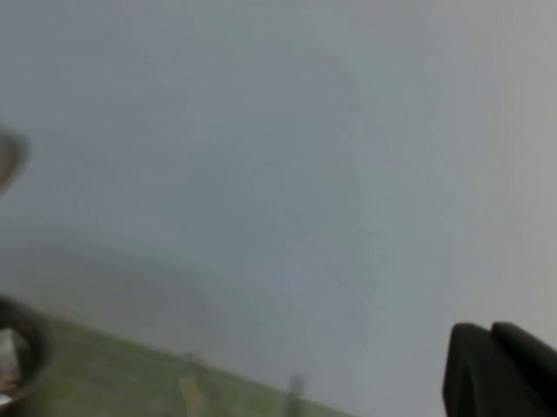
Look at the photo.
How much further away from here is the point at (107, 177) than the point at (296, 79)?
11.3 centimetres

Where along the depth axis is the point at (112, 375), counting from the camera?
67.9 centimetres

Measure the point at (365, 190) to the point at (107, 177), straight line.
31.8 centimetres

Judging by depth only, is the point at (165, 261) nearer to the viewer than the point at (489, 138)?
no

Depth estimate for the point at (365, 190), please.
58.1 centimetres

